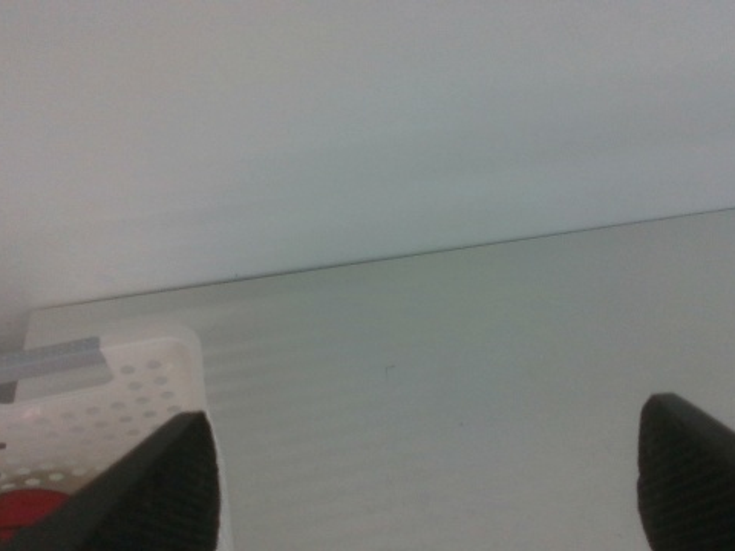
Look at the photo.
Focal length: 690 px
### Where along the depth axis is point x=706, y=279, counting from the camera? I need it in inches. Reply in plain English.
From where the picture was taken, point x=706, y=279 is about 24.0 inches away.

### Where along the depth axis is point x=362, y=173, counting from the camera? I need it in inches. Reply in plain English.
From where the picture was taken, point x=362, y=173 is about 22.0 inches away.

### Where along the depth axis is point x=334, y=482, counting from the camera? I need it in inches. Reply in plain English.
From where the picture was taken, point x=334, y=482 is about 19.9 inches away.

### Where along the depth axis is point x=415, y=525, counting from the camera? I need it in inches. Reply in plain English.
From where the picture was taken, point x=415, y=525 is about 18.8 inches away.

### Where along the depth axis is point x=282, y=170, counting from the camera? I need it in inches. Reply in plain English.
From where the picture was taken, point x=282, y=170 is about 21.4 inches away.

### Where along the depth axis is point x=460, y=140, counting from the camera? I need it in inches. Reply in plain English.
From where the picture was taken, point x=460, y=140 is about 21.4 inches away.

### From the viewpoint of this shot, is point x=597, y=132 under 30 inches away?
yes

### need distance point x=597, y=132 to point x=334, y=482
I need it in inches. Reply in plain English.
Going straight from point x=597, y=132 to point x=334, y=482 covers 13.6 inches.

